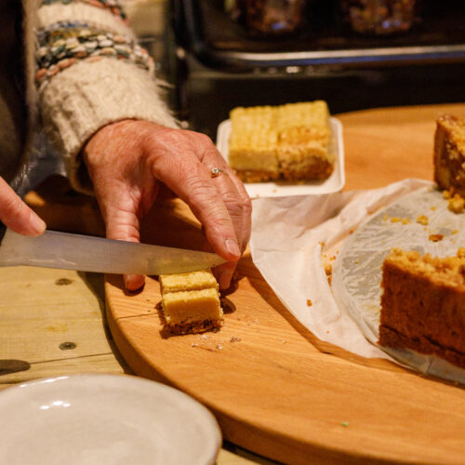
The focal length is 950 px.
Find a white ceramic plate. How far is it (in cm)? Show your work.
Location: (293, 187)
Edges: (226, 160), (344, 174)
Span in pixels = √((344 − 226)² + (174 − 160)²) = 119 px
Physical span ≈ 11.5 cm
Distance from the camera = focal length × physical span / span in pixels = 950 × 11.5 / 119 = 91.8 cm
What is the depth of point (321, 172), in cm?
92.7
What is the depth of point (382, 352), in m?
0.712
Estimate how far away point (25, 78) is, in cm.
87.3
